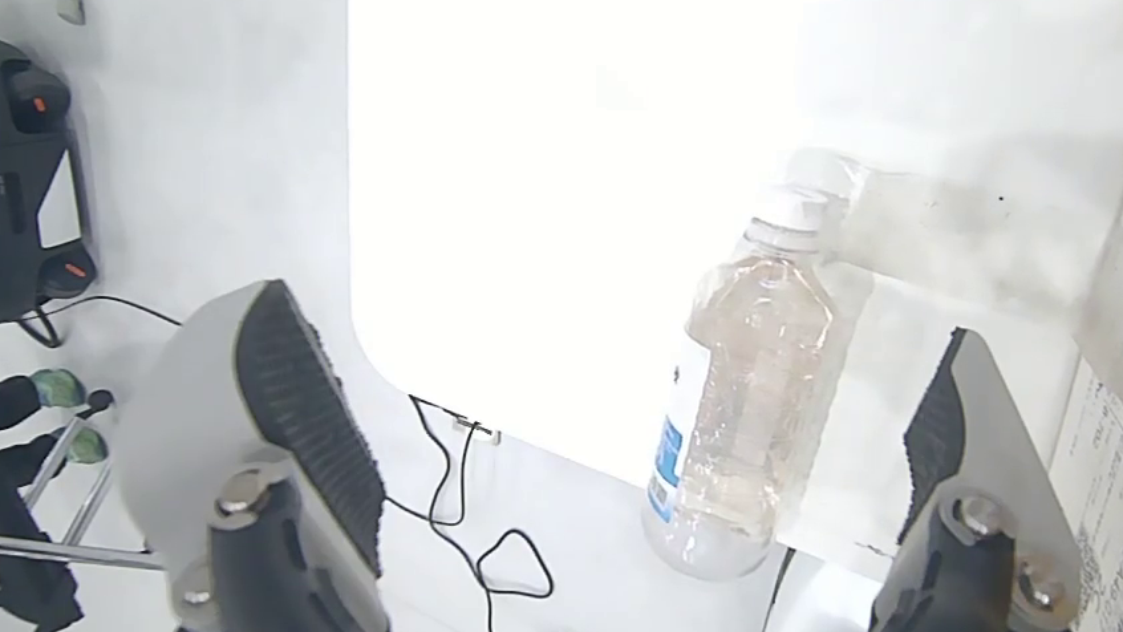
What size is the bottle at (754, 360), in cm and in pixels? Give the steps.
Physical span ~ 18.3 cm
Endpoints: (704, 578), (795, 188)
Span in pixels = sqrt((795 - 704)**2 + (578 - 188)**2) = 400 px
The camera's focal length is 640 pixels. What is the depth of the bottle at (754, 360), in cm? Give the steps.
Distance = focal length * physical span / span in pixels = 640 * 18.3 / 400 = 29.3 cm
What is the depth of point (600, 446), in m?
0.372
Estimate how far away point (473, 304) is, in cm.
38.0
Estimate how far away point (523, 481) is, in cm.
120.8
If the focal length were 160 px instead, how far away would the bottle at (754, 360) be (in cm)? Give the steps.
Distance = focal length * physical span / span in pixels = 160 * 18.3 / 400 = 7.3 cm
